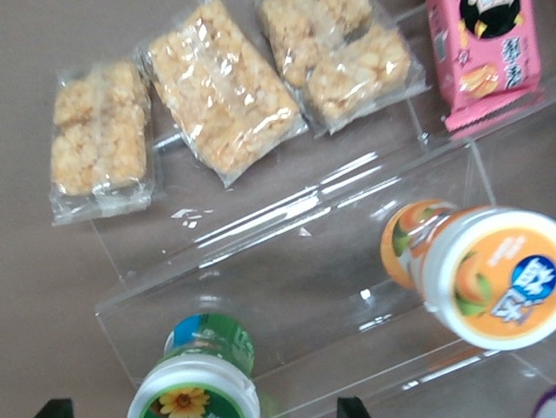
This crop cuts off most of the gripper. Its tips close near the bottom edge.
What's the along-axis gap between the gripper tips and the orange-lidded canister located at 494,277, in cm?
1.9 cm

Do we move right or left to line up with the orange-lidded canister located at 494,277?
right

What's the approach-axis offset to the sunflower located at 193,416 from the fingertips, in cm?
2.5 cm

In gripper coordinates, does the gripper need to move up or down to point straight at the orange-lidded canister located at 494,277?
up

